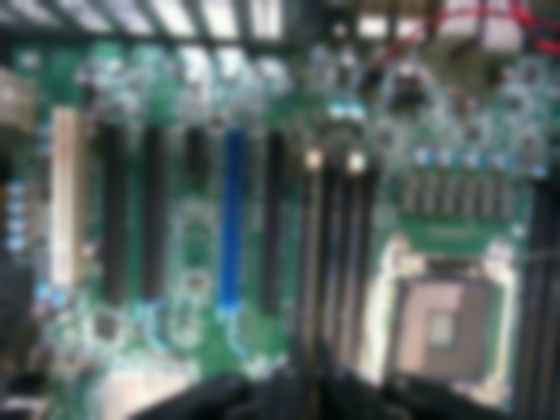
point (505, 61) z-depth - 178mm
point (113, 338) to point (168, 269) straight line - 49mm
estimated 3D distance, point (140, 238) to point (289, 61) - 121mm
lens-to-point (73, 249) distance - 169mm
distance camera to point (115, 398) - 179mm
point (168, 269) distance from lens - 184mm
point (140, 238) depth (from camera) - 181mm
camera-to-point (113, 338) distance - 185mm
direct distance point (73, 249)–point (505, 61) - 240mm
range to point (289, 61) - 178mm
